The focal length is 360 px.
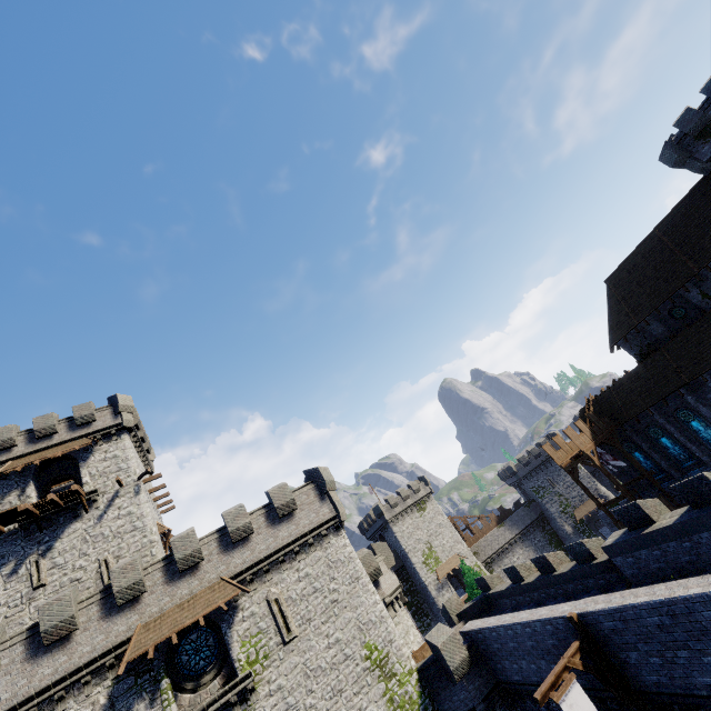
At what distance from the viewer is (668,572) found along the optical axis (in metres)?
14.1

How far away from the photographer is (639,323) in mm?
33469

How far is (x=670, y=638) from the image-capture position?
11141 millimetres

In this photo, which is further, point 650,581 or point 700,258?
point 700,258

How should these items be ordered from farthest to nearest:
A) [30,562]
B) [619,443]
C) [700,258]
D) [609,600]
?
[619,443]
[700,258]
[30,562]
[609,600]

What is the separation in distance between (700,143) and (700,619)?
107 feet

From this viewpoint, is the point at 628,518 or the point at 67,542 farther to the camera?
the point at 67,542

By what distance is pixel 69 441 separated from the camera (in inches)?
1107

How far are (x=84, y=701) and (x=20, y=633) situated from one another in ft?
14.8

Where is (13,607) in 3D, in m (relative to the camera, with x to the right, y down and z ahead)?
(-20.92, 15.41, 21.77)

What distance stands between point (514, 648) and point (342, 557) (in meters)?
10.3

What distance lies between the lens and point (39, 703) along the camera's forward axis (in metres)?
16.0

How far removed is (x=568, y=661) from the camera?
508 inches

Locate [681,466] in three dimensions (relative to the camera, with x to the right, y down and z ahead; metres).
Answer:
(28.72, 9.74, 31.31)

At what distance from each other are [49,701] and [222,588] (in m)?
8.01

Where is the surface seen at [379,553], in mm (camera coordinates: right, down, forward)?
(1948, 16177, 29000)

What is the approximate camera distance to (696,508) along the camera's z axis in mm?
13258

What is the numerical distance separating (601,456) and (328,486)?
25007mm

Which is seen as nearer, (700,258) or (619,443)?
(700,258)

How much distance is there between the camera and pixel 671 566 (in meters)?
13.9

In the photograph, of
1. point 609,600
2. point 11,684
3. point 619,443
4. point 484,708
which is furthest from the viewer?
point 619,443

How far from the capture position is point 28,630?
17281mm

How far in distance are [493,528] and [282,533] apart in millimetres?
51588
